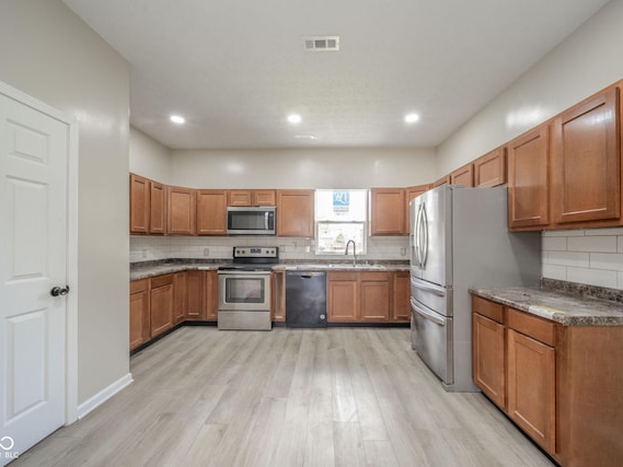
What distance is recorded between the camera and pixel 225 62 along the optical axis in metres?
2.60

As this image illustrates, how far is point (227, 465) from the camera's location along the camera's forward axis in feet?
5.54

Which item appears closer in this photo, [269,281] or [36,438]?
[36,438]

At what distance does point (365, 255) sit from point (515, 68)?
3.17m

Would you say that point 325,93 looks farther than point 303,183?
No

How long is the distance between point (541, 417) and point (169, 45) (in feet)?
12.2

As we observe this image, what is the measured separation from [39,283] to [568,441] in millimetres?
3220

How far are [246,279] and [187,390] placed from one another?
195cm

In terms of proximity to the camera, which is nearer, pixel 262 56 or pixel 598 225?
pixel 598 225

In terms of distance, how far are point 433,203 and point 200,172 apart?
3.96 metres

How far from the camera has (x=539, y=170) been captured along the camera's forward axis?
2.10 metres

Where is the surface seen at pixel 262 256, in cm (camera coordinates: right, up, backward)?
(-83, -39, -494)

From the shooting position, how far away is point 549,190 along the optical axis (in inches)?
79.4

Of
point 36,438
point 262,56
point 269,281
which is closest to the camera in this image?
point 36,438

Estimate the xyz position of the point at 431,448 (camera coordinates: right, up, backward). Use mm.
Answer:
(763, -1365, -1806)

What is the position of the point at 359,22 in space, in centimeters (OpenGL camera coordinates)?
(35, 153, -209)

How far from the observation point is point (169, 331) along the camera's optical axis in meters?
4.17

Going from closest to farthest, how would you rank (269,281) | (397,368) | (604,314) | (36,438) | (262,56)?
(604,314) < (36,438) < (262,56) < (397,368) < (269,281)

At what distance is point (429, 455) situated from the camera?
1.75 m

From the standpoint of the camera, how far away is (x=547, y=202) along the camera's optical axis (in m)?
2.02

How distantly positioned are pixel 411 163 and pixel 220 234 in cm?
345

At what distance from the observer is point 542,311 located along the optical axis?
1.66 meters

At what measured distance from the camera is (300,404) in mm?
2321
